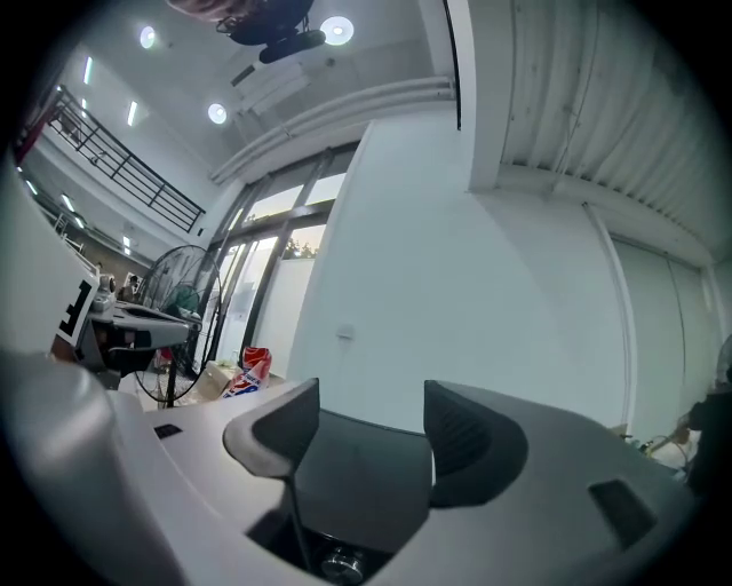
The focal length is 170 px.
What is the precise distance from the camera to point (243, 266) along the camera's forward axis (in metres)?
2.30

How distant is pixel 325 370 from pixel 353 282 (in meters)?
0.60

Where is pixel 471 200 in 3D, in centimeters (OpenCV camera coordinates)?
(79.2, -73.2, 113.1)

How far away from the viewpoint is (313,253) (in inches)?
74.49

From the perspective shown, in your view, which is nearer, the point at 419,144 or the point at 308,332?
the point at 308,332

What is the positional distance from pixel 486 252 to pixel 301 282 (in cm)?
169.2

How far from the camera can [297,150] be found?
9.126 feet

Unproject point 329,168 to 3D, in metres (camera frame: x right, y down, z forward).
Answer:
(-0.665, -2.132, 2.502)

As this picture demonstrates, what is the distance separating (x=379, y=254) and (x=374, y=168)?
3.713ft

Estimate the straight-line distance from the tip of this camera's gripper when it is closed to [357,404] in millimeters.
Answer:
974

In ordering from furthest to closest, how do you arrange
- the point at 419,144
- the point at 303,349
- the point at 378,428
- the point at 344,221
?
the point at 419,144 → the point at 344,221 → the point at 303,349 → the point at 378,428

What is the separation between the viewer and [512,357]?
0.74m

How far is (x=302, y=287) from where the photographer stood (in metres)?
1.75

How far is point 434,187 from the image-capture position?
1.27m

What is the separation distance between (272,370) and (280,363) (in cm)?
13.6

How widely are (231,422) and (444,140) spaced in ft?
8.25

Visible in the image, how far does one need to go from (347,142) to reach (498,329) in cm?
373.6

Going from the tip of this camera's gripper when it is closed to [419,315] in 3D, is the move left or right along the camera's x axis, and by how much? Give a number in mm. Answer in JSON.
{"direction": "right", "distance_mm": 292}

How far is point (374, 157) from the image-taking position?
5.537 feet

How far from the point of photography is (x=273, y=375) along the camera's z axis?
4.916ft

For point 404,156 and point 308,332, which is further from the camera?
point 404,156

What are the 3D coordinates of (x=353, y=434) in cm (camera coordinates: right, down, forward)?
(-5.2, 47.0, 49.2)

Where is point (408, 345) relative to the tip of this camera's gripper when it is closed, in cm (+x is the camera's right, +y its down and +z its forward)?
(22.6, 22.4, 82.4)

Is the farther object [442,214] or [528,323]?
[442,214]

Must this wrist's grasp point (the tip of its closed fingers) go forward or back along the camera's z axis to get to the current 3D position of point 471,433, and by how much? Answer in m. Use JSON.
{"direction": "back", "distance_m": 0.053}

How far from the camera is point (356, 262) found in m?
1.22

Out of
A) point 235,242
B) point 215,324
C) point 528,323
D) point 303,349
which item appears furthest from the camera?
point 235,242
